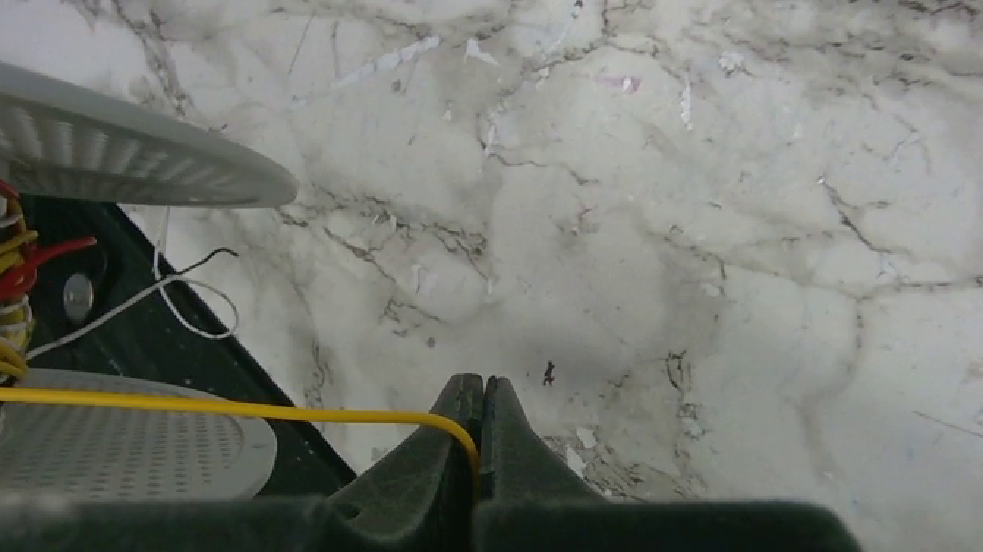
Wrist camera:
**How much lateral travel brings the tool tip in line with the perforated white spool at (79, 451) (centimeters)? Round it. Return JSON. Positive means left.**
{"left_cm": 9}

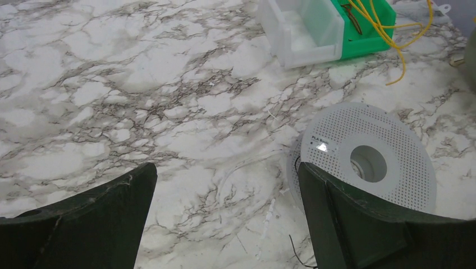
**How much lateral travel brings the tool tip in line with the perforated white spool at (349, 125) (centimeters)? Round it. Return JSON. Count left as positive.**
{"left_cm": -17}

